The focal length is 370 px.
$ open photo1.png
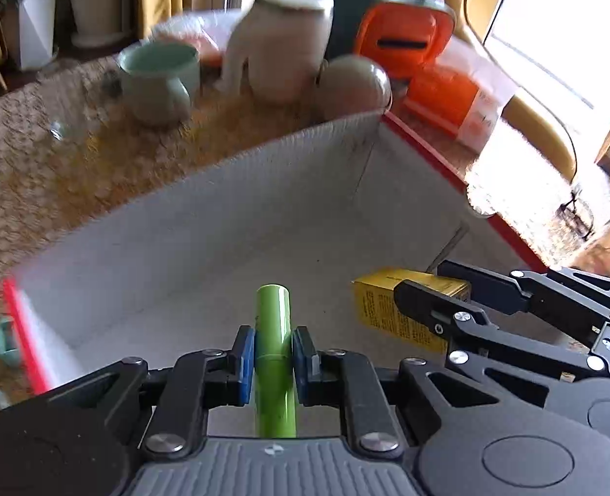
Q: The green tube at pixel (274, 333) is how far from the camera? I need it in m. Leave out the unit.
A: 0.135
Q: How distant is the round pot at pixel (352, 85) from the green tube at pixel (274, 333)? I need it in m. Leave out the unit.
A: 0.313
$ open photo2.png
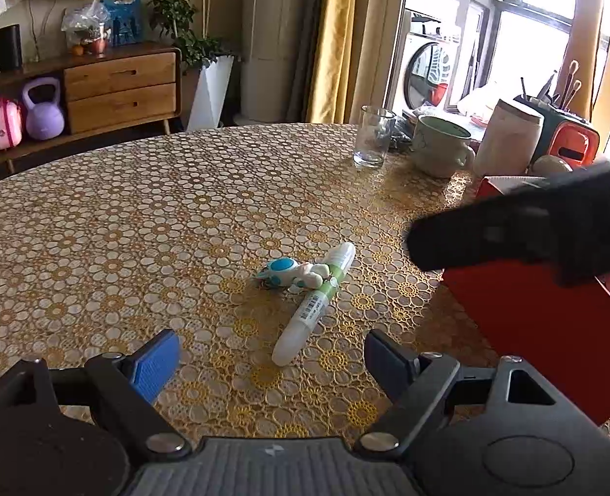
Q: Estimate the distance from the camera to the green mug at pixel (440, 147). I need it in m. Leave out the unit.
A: 0.481
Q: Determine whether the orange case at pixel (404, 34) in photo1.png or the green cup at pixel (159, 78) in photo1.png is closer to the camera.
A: green cup
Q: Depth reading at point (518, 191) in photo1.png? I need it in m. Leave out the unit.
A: 0.424
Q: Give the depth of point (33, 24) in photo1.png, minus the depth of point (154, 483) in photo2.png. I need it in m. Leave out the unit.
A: 0.931
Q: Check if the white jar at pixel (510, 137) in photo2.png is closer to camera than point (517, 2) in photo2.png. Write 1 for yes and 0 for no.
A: 1
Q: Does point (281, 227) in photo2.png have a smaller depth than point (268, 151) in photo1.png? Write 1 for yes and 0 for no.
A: 0
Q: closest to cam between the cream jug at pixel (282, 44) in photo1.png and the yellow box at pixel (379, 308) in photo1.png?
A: yellow box
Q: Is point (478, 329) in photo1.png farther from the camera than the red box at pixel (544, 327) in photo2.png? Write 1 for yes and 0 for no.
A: 0
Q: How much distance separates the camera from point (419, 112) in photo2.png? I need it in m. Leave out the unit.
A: 0.610
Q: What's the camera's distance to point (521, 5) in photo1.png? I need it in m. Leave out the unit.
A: 1.646
